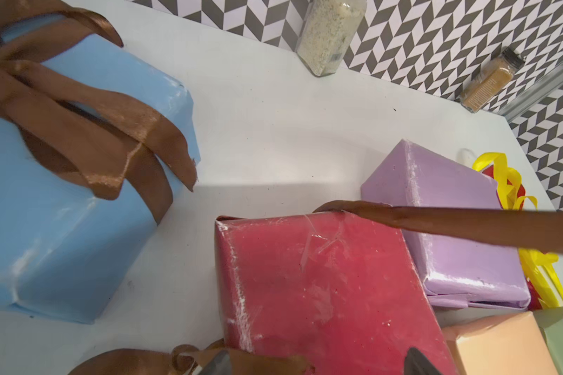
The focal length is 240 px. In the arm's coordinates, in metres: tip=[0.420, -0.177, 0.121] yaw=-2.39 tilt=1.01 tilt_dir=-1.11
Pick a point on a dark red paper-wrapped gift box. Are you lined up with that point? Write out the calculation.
Dark red paper-wrapped gift box: pixel (333, 287)
Going straight down, the gripper lands at: (284, 348)
Gap right in the image ≈ 0.028 m
Gap up in the image ≈ 0.029 m
Image right, in the arm's axes = (cos(yaw), sin(yaw)) = (cos(-2.39), sin(-2.39)) = (-0.731, -0.683)
Image up, in the arm's axes = (-sin(yaw), cos(yaw)) = (0.683, -0.731)
Move = gap right × image right + gap up × image up = 0.028 × (-0.731, -0.683) + 0.029 × (0.683, -0.731) = (-0.001, -0.040) m
Target = tip + move = (0.420, -0.177) + (-0.001, -0.040) = (0.419, -0.217) m
Distance to move = √((-0.001)² + (-0.040)²) = 0.040 m
Lined up (within 0.02 m)? 0.040 ≥ 0.02, so no
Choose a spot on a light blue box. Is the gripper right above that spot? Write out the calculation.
Light blue box: pixel (58, 215)
Going straight down, the gripper lands at: (284, 348)
Gap right in the image ≈ -0.101 m
Gap up in the image ≈ 0.048 m
Image right, in the arm's axes = (cos(yaw), sin(yaw)) = (cos(-2.39), sin(-2.39)) = (-0.731, -0.683)
Image up, in the arm's axes = (-sin(yaw), cos(yaw)) = (0.683, -0.731)
Move = gap right × image right + gap up × image up = -0.101 × (-0.731, -0.683) + 0.048 × (0.683, -0.731) = (0.107, 0.034) m
Target = tip + move = (0.420, -0.177) + (0.107, 0.034) = (0.527, -0.143) m
Distance to move = √(0.107² + 0.034²) = 0.112 m
Lined up (within 0.02 m)? 0.112 ≥ 0.02, so no
